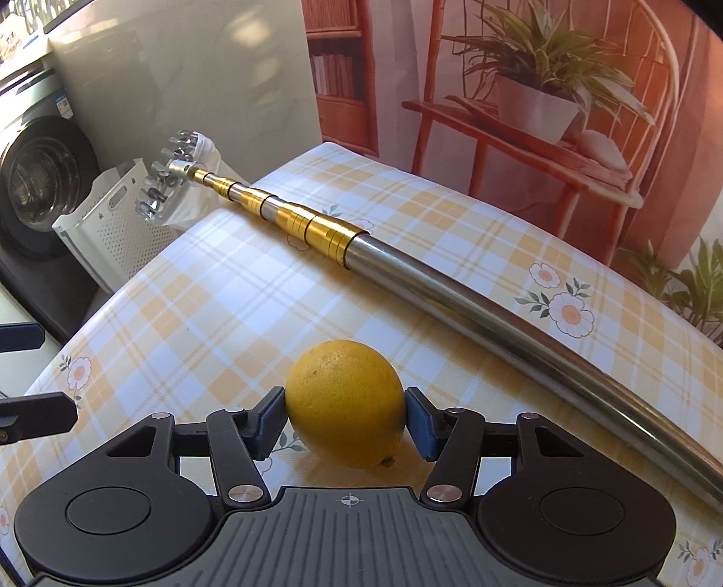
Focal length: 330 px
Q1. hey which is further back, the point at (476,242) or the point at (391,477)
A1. the point at (476,242)

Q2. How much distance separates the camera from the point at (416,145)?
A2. approx. 618 millimetres

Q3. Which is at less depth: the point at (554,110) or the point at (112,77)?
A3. the point at (554,110)

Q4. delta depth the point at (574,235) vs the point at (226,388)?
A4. approx. 284 millimetres

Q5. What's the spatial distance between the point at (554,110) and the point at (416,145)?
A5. approx. 304 millimetres

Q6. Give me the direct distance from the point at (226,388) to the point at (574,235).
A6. approx. 582 millimetres

